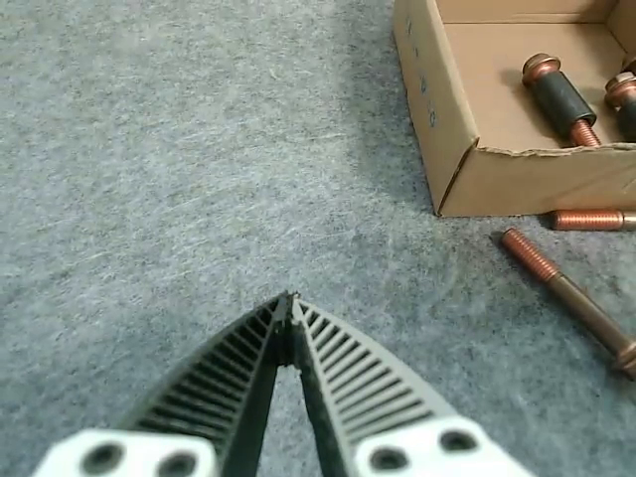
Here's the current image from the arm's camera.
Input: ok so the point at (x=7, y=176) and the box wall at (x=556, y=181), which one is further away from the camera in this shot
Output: point at (x=7, y=176)
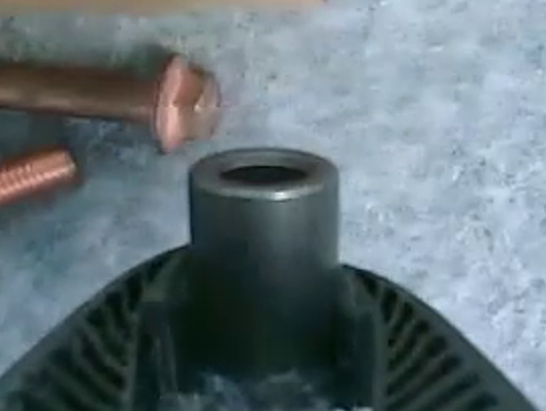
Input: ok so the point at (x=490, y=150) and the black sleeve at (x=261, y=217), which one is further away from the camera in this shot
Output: point at (x=490, y=150)
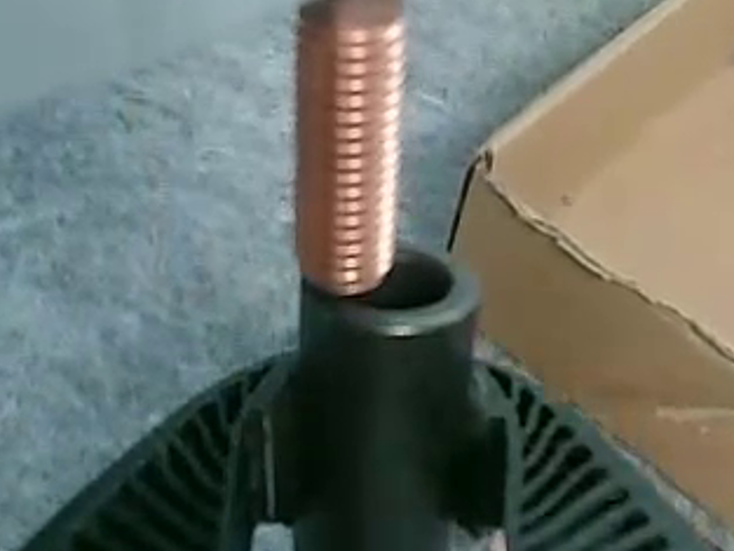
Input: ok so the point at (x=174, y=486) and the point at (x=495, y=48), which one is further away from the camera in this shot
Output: point at (x=495, y=48)
